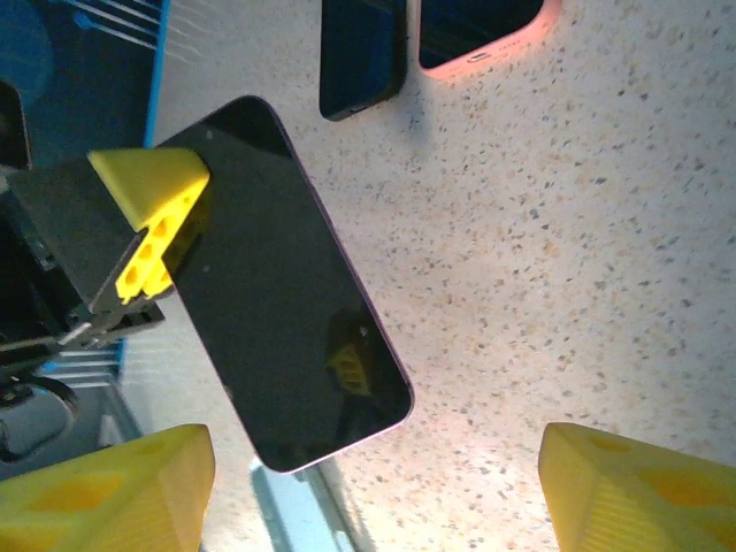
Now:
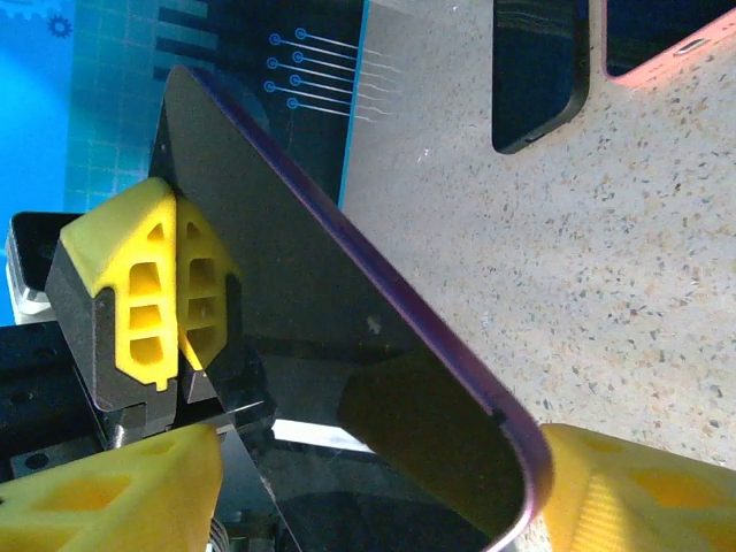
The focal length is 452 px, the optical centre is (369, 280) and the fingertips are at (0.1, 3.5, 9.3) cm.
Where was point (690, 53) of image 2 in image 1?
[478, 62]
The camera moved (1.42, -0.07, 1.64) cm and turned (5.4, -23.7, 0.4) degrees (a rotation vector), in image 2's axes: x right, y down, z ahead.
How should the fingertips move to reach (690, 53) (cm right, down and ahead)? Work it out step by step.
Match in image 1: (478, 62)
Lens distortion: small
With the camera's turn undone = (478, 62) rotated by (-5.4, 23.7, -0.4) degrees = (700, 72)
Shift in y = 72 - 53 = 19 px
Pixels from centre = 72 - 280 = -208 px
Depth = (focal length * move down - pixels from centre * move ahead) / shift = (452 * (-0.07) - (-208) * 1.64) / 19 = (-31.64 - (-341.12)) / 19 = 309.48 / 19 = 16.3 cm
Right of the camera ~ 11.7 cm
Down from the camera ~ -8.3 cm
From the fingertips = (right, down, depth) - fingertips = (11.7, -8.3, 16.3) - (0.1, 3.5, 9.3) = (11.6, -11.8, 7.0) cm
Between the fingers? no
